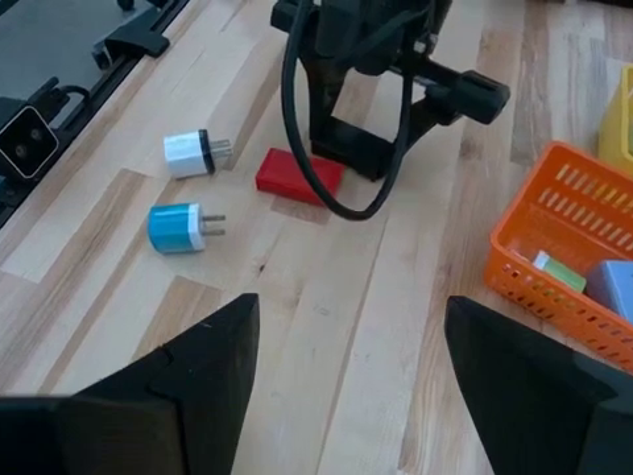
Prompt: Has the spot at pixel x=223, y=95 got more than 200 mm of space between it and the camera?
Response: yes

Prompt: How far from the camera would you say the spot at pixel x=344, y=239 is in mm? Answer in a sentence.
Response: The camera is 326 mm from the spot at pixel x=344, y=239.

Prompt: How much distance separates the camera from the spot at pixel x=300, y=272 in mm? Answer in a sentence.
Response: It's 311 mm away.

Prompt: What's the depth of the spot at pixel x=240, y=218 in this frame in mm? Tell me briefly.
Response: Somewhere near 333 mm.

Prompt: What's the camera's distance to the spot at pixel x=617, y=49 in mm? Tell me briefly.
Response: Somewhere near 464 mm.

